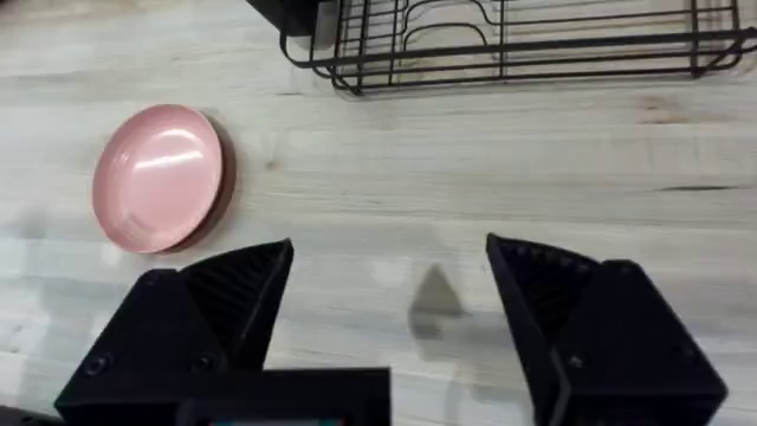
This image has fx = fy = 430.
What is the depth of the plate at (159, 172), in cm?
49.5
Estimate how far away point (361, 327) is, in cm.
41.7
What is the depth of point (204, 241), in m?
0.482
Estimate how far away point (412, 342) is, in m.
0.402
